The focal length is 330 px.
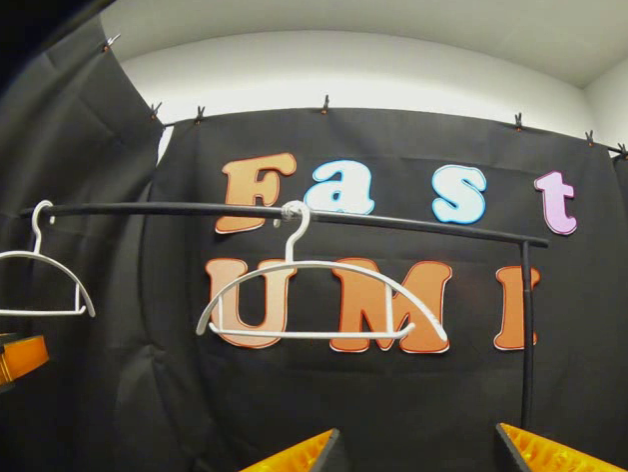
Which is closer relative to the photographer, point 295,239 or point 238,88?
point 295,239

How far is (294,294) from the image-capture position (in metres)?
0.997

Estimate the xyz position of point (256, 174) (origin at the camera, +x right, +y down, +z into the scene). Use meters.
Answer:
(-0.228, -0.263, 1.184)

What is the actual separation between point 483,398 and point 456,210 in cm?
71.3

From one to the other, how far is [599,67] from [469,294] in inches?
90.05

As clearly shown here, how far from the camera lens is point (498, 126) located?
41.59 inches

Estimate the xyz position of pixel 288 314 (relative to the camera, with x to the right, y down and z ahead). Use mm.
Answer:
(-90, 274, 982)

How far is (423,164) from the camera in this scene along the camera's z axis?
3.478 feet

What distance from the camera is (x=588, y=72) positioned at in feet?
4.684

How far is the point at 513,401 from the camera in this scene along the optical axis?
28.78 inches

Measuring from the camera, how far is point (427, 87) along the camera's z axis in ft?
5.679

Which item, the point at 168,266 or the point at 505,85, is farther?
the point at 505,85

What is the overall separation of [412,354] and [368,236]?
17.57 inches

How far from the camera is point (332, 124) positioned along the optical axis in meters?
1.198

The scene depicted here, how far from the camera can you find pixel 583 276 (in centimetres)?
79.9

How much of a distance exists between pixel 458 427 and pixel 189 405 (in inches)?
37.31

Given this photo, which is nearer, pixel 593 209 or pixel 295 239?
pixel 295 239

